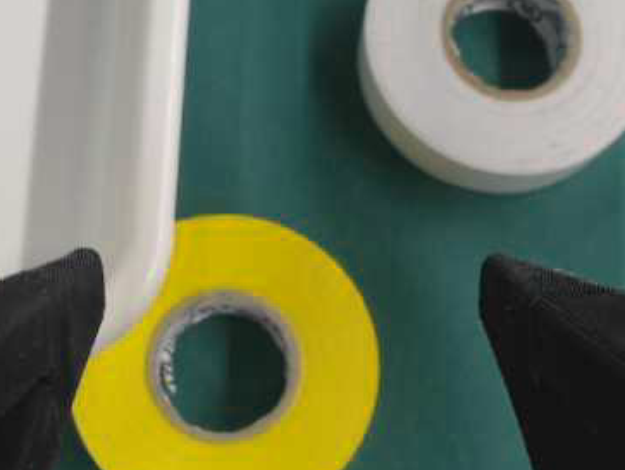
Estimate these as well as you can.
The yellow tape roll near column 231, row 367 and the point at column 47, row 367 sit about 14cm from each other.
The vector from the point at column 412, row 324 to the point at column 35, row 176 has a length of 11cm.
Straight-line distance, the point at column 147, row 259 to the point at column 160, row 71: 4cm.
The picture puts the point at column 160, row 71 at a depth of 25cm.
With the point at column 47, row 367 set to zero depth, the point at column 64, row 64 sits at 15cm.
